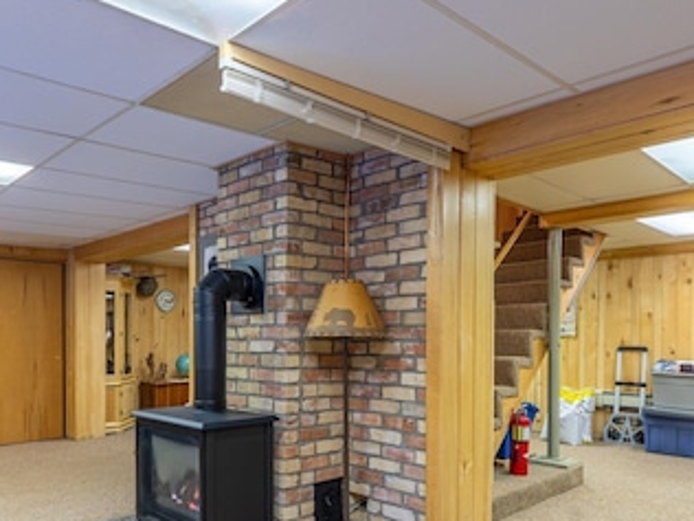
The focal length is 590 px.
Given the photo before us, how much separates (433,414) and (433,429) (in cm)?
8

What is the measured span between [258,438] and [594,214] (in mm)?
3656

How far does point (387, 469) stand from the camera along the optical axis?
3189mm

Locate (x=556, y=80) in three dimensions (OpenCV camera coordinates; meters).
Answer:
(0.87, -0.73, 2.65)

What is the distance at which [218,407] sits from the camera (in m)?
3.15

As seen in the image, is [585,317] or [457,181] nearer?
[457,181]

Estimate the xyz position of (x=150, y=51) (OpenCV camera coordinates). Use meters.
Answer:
(-0.75, -0.77, 2.30)

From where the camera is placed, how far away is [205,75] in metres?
2.51

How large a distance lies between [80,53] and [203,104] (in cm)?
61

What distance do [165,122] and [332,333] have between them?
1.35 metres

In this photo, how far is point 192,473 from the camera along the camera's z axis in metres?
2.84

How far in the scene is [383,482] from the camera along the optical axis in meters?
3.20

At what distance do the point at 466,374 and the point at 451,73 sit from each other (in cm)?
152

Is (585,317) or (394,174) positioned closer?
(394,174)

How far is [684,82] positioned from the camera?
2527 millimetres

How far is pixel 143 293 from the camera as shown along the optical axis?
811 centimetres

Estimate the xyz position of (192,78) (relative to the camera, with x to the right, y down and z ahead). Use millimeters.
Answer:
(-652, -736, 2529)

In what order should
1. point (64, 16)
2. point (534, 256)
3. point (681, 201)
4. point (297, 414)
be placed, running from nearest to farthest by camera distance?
point (64, 16)
point (297, 414)
point (681, 201)
point (534, 256)

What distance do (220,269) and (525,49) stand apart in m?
1.85

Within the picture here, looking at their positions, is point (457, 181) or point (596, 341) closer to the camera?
point (457, 181)

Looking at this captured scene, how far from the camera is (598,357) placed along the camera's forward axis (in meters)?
7.79

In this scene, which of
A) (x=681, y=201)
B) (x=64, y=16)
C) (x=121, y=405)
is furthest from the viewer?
(x=121, y=405)

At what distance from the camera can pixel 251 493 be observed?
2909mm
